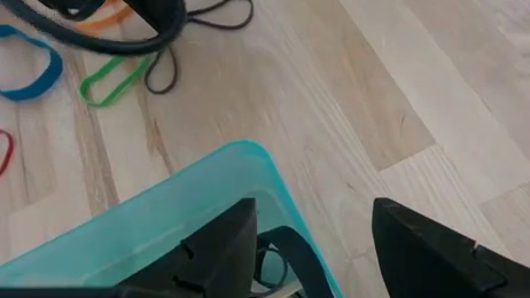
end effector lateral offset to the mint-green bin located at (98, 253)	Left: 0.143 m
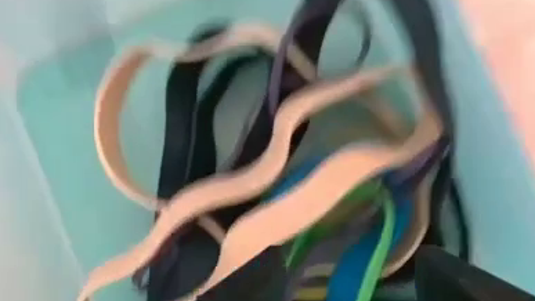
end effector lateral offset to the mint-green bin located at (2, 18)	Left: 0.152 m
